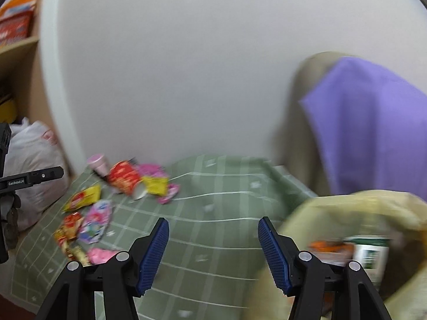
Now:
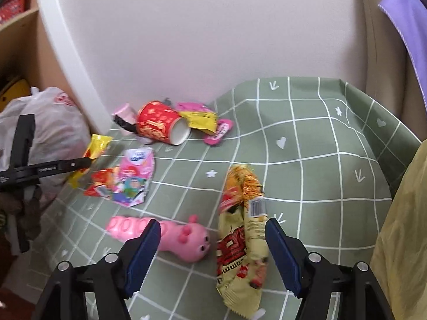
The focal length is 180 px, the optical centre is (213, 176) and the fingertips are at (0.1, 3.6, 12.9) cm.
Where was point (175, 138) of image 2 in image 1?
[137, 194]
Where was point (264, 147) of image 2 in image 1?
[198, 209]
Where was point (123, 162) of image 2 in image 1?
[91, 210]
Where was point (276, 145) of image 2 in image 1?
[206, 209]
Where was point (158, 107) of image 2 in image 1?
[126, 168]
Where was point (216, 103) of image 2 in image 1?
[170, 168]
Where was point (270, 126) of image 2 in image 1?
[204, 195]
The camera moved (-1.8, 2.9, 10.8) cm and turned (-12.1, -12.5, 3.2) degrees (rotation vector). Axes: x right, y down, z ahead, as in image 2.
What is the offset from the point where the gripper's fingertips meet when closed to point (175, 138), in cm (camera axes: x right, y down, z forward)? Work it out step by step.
In image 1: (137, 194)
Lens distortion: too large to triangulate
Estimated depth ≈ 28.4 cm
Right of the camera = (x - centre x) * depth / focal length = (175 - 213) * 28.4 / 180 = -6.0 cm
Down from the camera = (y - centre y) * depth / focal length = (138 - 176) * 28.4 / 180 = -6.0 cm
Offset = (right, down, depth) - fingertips = (-6.0, -6.0, 28.4) - (0.1, 3.6, 12.9) = (-6.1, -9.6, 15.5) cm
Would closing now pinch that exact spot? no
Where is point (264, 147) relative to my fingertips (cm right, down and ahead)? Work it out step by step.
In image 1: (198, 209)
Lens distortion: small
With the camera's turn undone = (198, 209) rotated by (12.1, 12.5, -3.2) degrees = (238, 170)
Parallax in x = 238 - 264 = -26 px
Pixels from centre = 238 - 213 = 25 px
Depth = (focal length * move right - pixels from centre * move ahead) / parallax = (180 * (-1.8) - 25 * 10.8) / (-26) = (-324 - 270) / (-26) = -594 / (-26) = 22.8 cm
Right of the camera ≈ 6.7 cm
Down from the camera ≈ -3.8 cm
Offset = (right, down, depth) - fingertips = (6.7, -3.8, 22.8) - (0.1, 3.6, 12.9) = (6.6, -7.4, 9.9) cm
Would closing now pinch that exact spot? no
